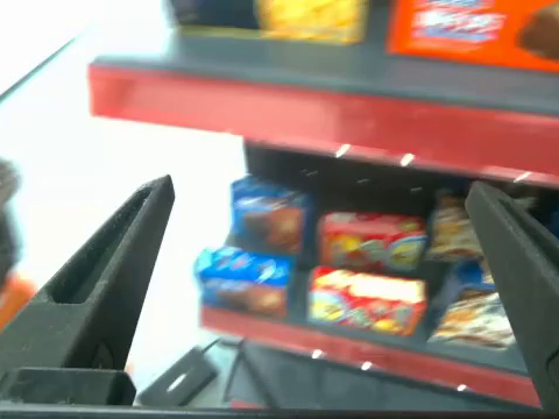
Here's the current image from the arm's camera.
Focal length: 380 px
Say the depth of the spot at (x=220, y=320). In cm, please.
About 60.9 centimeters.
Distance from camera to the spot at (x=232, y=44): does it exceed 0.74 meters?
No.
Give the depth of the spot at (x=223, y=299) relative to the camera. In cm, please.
About 57.9 centimeters.
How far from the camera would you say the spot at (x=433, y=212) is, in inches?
About 21.0 inches.
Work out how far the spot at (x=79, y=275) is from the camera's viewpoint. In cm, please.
About 8.8 centimeters.
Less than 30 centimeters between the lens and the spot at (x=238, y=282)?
No.
